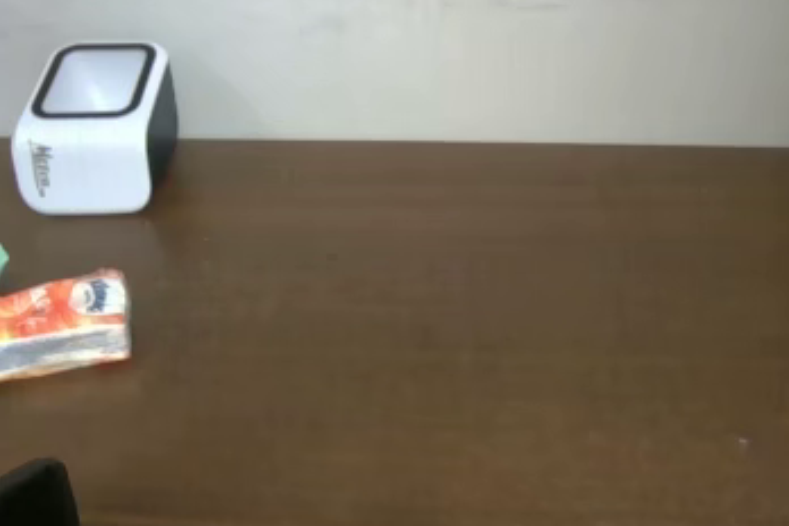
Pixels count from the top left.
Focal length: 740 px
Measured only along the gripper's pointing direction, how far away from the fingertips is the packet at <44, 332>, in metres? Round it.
0.23 metres
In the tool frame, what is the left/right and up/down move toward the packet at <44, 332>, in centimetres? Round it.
left: 19 centimetres; down: 12 centimetres
